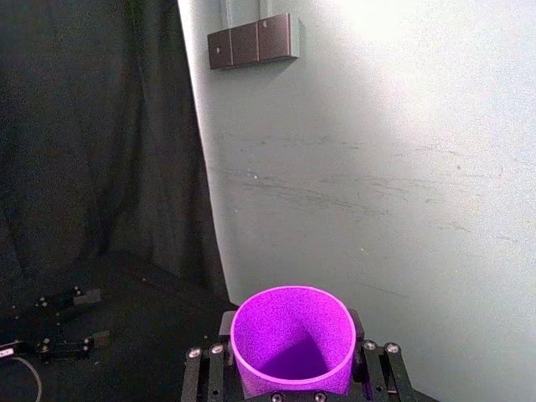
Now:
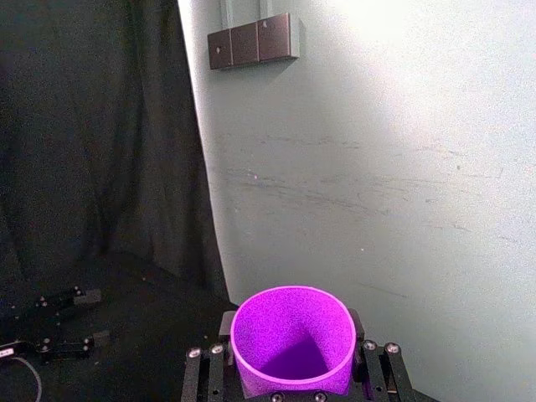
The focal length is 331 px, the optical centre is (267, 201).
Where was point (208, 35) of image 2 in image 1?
[208, 35]
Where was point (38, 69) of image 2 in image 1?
[38, 69]
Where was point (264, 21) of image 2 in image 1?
[264, 21]
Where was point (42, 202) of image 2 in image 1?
[42, 202]
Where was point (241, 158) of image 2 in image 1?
[241, 158]
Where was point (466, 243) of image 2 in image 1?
[467, 243]
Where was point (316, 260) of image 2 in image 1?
[316, 260]
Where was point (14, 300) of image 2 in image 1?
[14, 300]
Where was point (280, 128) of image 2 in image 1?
[281, 128]
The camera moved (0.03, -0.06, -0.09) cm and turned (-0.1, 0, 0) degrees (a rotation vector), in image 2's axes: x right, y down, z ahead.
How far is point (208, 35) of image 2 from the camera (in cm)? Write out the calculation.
In image 1: (208, 35)
Lens distortion: small
With the camera's turn undone = (208, 35) rotated by (0.1, 0, 0) degrees = (208, 34)
Parallax in y = 34 - 35 = -1 px, too small to triangulate
Estimated depth ≈ 86.0 cm
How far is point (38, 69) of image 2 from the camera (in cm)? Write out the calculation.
In image 1: (38, 69)
Lens distortion: small
With the camera's turn undone = (38, 69) rotated by (0.1, 0, 0) degrees = (38, 68)
Parallax in y = 68 - 69 = -1 px, too small to triangulate
Estimated depth ≈ 73.0 cm
